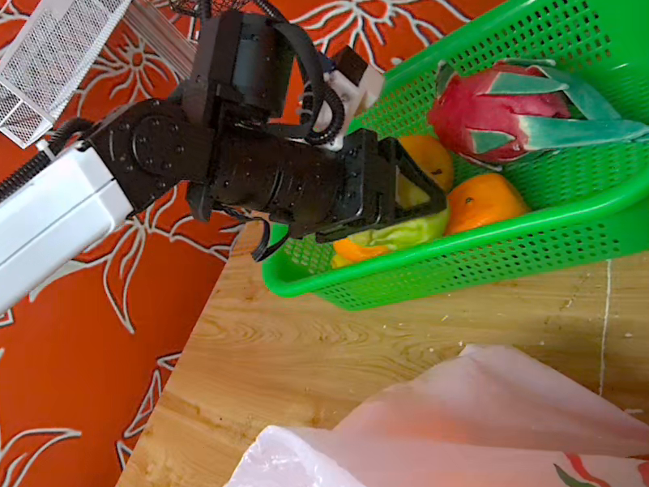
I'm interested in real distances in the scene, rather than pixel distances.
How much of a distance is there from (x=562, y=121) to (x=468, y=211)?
3.69 inches

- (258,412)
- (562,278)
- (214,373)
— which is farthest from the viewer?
(214,373)

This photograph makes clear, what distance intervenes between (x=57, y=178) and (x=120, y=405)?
54.9 centimetres

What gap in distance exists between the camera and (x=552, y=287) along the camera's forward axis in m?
0.49

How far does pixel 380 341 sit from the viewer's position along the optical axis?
573 millimetres

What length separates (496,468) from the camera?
0.939 ft

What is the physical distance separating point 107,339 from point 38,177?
505mm

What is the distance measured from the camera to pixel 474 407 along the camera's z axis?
1.134 ft

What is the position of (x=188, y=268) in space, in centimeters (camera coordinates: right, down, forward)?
(-23.0, 3.9, 88.1)

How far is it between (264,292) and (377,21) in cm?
35.6

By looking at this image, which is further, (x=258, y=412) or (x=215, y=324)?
(x=215, y=324)

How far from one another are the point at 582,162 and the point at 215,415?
1.504ft

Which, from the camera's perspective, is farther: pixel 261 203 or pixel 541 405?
pixel 261 203

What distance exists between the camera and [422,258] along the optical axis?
468 mm

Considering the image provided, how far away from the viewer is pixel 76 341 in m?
0.74

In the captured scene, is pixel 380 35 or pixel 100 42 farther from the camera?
pixel 380 35

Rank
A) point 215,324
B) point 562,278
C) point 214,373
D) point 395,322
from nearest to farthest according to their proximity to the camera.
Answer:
point 562,278, point 395,322, point 214,373, point 215,324

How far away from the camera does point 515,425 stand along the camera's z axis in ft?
1.10

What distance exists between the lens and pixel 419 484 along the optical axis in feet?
0.87

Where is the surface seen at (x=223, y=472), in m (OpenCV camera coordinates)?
(-0.117, 0.244, 0.600)

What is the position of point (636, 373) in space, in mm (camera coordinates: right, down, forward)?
(195, 81, 418)

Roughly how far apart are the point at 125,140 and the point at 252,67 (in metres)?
0.10

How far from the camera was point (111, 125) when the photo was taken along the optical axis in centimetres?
33.9
